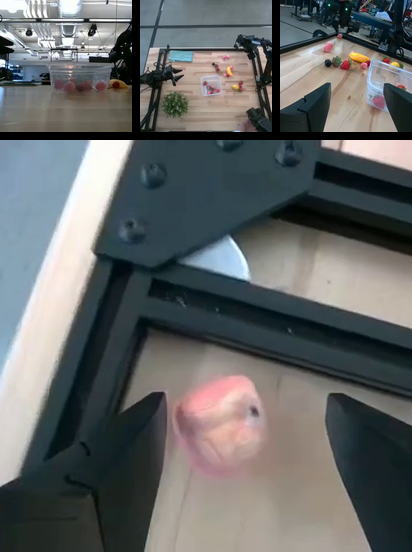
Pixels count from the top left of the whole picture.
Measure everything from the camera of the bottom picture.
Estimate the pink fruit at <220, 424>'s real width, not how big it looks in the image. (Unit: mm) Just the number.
28
